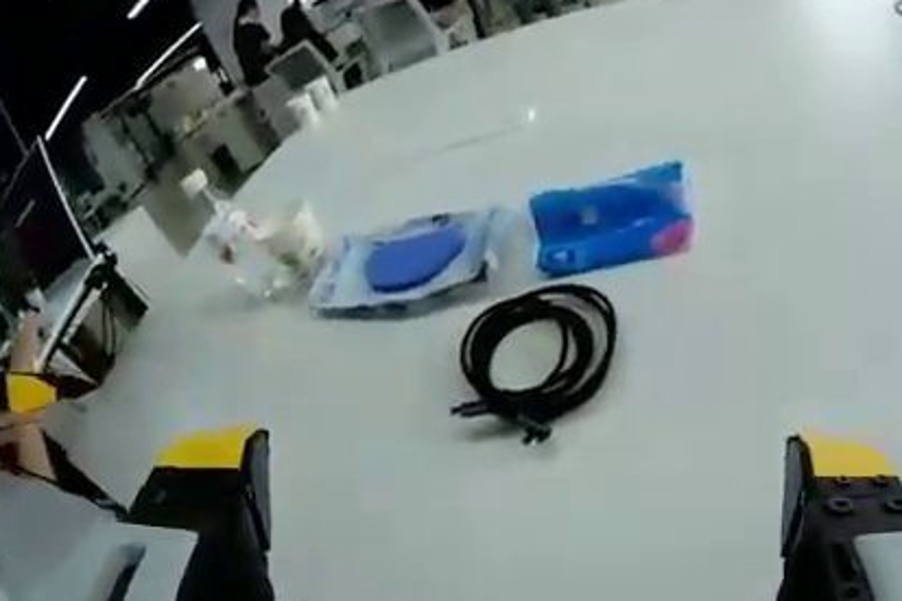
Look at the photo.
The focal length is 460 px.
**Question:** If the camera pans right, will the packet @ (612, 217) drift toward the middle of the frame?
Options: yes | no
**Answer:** yes

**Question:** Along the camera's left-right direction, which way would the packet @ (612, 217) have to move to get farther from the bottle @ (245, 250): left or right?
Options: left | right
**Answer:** right

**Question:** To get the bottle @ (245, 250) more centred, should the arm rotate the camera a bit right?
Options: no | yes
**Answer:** no

